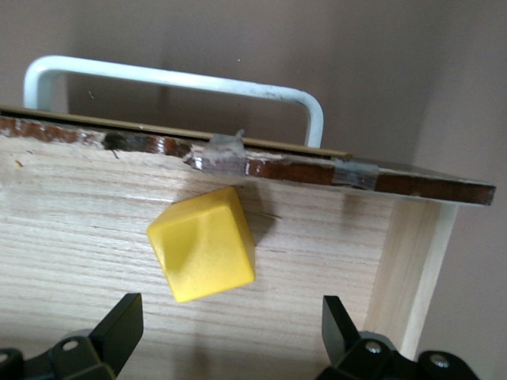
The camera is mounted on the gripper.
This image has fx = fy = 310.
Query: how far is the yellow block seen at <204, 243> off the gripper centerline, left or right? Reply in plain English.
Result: For the yellow block seen at <204, 243>: 1.7 centimeters to the left.
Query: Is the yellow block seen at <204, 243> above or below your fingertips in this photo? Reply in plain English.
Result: The yellow block seen at <204, 243> appears above the fingertips in the photo.
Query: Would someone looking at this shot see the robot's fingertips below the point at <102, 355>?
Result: No.
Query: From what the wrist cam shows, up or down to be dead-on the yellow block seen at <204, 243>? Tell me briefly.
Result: Should be up.
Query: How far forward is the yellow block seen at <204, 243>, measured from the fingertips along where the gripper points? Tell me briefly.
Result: 0.9 centimeters from the fingertips.
